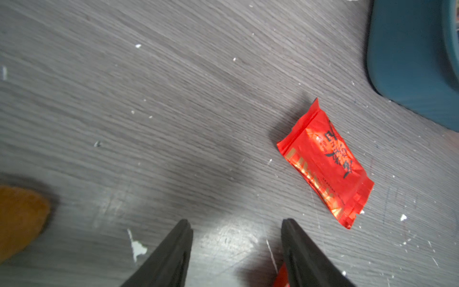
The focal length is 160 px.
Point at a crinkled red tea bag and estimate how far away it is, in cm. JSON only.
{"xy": [314, 148], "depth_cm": 12.8}
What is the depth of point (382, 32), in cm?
15.6
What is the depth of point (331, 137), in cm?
13.3
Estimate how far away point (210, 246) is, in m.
0.119
